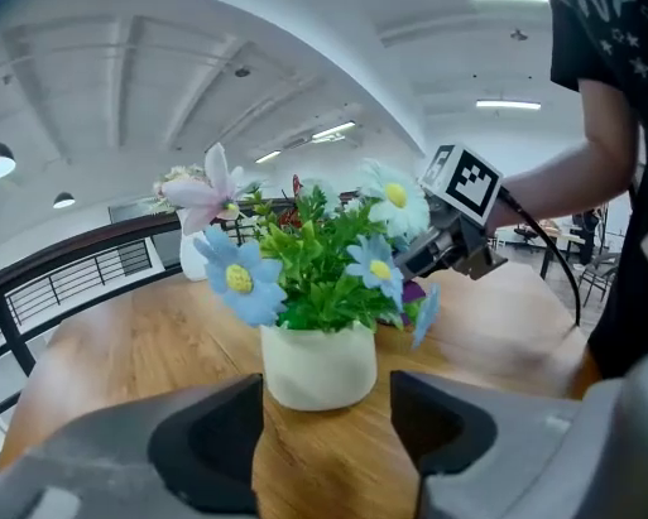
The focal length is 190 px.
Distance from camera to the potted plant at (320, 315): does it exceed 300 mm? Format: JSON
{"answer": false}
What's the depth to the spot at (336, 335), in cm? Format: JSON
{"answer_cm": 12.8}
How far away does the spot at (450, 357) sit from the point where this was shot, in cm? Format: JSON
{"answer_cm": 16.6}
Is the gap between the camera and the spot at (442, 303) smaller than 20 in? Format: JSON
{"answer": true}
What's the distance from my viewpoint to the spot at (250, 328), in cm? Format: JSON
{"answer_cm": 25.4}
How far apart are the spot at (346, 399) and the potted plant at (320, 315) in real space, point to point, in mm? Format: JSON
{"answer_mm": 75}
